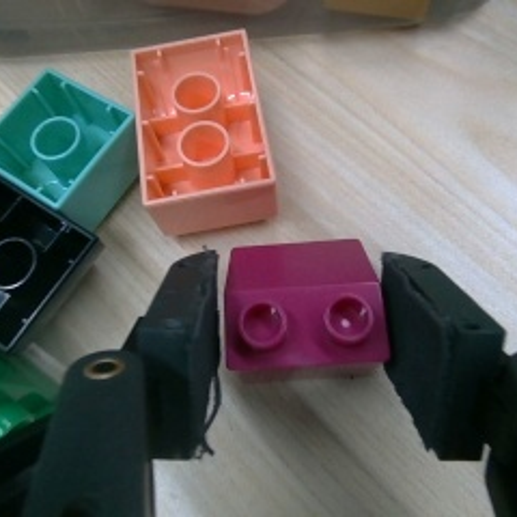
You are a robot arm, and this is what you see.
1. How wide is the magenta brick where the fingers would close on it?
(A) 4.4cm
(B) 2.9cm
(B)
